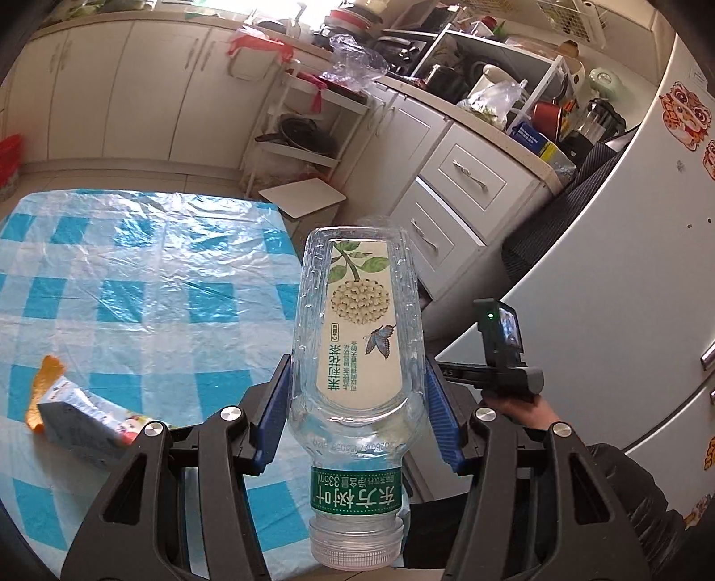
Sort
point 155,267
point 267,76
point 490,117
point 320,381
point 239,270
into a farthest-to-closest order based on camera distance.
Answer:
point 267,76, point 490,117, point 239,270, point 155,267, point 320,381

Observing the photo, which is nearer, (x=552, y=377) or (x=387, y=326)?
(x=387, y=326)

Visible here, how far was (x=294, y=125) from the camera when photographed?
3.348 feet

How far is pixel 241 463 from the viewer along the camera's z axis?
0.062 m

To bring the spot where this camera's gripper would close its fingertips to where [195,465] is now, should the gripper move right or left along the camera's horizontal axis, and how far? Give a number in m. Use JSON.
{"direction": "left", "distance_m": 0.050}

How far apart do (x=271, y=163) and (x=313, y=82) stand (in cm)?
37.8

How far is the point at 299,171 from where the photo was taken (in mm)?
1083

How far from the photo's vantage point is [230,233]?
36.3 cm

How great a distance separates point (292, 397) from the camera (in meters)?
0.104

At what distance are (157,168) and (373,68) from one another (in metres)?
1.059

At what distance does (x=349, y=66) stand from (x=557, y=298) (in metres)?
1.058

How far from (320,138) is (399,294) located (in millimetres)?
1198

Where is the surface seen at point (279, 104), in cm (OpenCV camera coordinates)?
(-29.0, -71.0, 84.9)

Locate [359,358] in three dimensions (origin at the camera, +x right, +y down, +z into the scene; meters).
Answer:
(0.001, 0.027, 0.107)

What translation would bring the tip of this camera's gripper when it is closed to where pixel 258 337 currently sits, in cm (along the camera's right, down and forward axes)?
(-10.4, 1.5, 14.9)

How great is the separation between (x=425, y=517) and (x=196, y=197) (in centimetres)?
63.0

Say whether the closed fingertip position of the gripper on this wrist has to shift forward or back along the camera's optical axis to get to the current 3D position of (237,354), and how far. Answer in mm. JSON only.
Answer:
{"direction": "forward", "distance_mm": 122}

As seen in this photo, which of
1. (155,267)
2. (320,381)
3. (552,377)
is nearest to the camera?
(320,381)

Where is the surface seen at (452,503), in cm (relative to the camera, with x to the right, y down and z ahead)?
(15.2, 33.4, 31.6)

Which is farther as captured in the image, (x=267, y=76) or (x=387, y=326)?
(x=267, y=76)

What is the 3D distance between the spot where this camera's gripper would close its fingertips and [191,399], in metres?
0.171

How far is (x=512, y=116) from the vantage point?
23.77 inches

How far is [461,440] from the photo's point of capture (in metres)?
0.069

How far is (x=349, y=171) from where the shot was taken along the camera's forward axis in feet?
3.576

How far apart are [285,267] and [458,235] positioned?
0.507 metres

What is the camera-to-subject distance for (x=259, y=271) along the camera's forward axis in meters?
0.343
